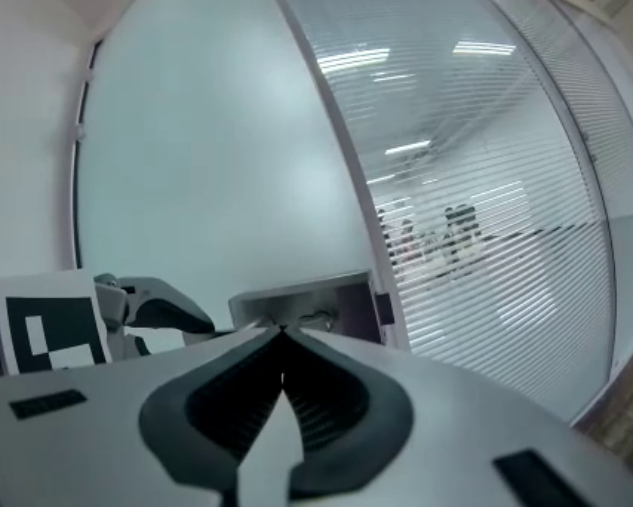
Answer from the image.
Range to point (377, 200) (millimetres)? 542mm
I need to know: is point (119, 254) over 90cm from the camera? no
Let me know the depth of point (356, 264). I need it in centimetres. 55.2cm
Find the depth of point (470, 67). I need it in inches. 21.8in
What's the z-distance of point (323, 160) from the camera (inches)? 21.4in
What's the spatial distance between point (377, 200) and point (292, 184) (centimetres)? 21.6cm
